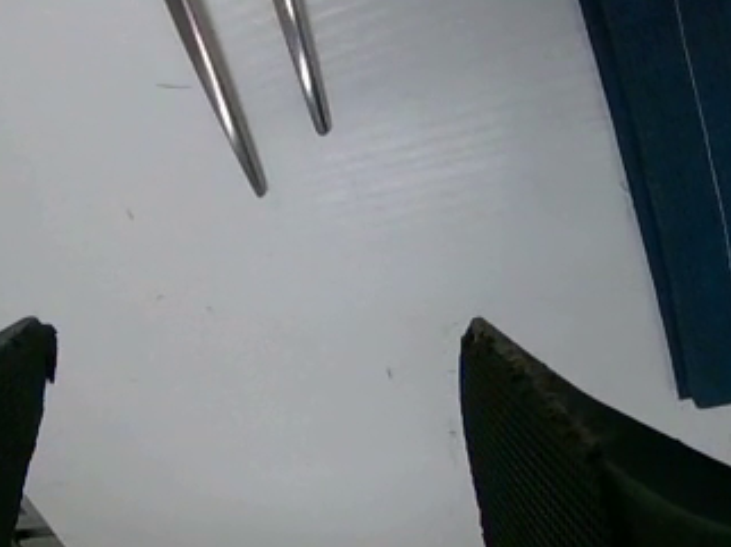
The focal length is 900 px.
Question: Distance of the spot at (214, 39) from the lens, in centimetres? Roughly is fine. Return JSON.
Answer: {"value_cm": 28}

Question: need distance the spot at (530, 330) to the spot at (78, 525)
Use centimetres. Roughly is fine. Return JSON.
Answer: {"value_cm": 25}

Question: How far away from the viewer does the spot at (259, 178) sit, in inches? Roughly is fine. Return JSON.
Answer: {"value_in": 12}

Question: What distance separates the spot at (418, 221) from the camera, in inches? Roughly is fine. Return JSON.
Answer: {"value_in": 12}

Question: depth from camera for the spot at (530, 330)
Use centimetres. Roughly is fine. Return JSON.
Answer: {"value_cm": 32}

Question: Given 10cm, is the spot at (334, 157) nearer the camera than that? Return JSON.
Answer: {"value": false}

